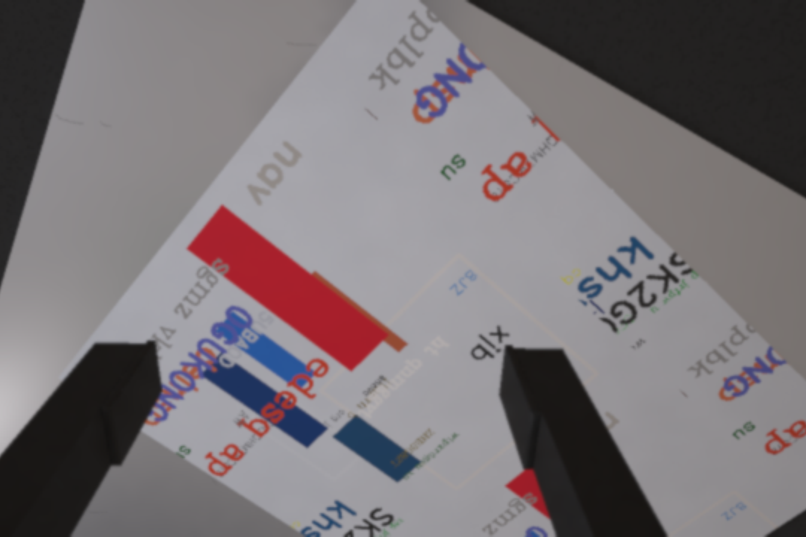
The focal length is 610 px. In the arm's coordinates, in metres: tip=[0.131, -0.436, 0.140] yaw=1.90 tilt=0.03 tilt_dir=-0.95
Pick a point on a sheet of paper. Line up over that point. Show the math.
Sheet of paper: at (414, 297)
Where the gripper would land: (358, 204)
Error right in the image: about 0.023 m
Error up in the image: about -0.038 m
Image right, in the arm's axes = (cos(yaw), sin(yaw)) = (cos(1.90), sin(1.90)) = (-0.323, 0.946)
Image up, in the arm's axes = (-sin(yaw), cos(yaw)) = (-0.946, -0.323)
Move = error right * image right + error up * image up = 0.023 * (-0.323, 0.946) + (-0.038) * (-0.946, -0.323) = (0.029, 0.034) m
Goal = tip + move = (0.131, -0.436) + (0.029, 0.034) = (0.160, -0.402) m
Length of the move = sqrt(0.029^2 + 0.034^2) = 0.045 m
Lined up to begin with (within 0.02 m)? 0.045 >= 0.02, so no
